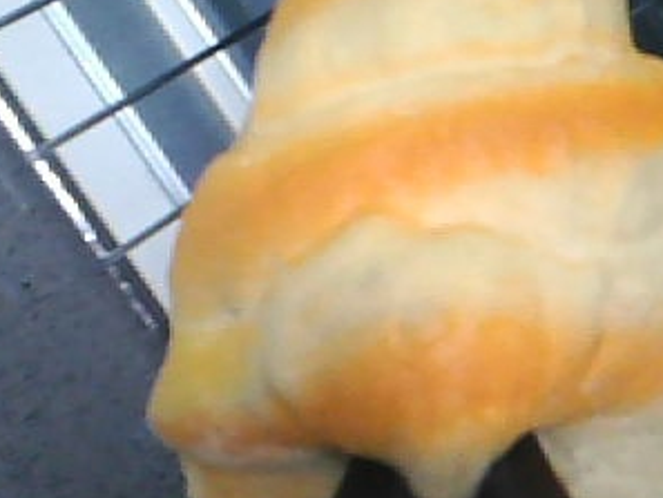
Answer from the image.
Depth comparison of the spot at (190, 132) and the spot at (525, 43): the farther is the spot at (190, 132).
In camera coordinates, the spot at (621, 394) has a depth of one hundred twelve millimetres.
The distance from the camera to the spot at (215, 396) is one hundred fifteen millimetres.
The spot at (431, 23) has a depth from the camera of one hundred seventeen millimetres.
As far as I can tell, the spot at (277, 374) is one hundred nine millimetres from the camera.
The spot at (402, 496) lies at roughly ninety-eight millimetres from the camera.
The real-world distance between the spot at (525, 43) and the spot at (190, 132) is approximately one hundred fifty-three millimetres.
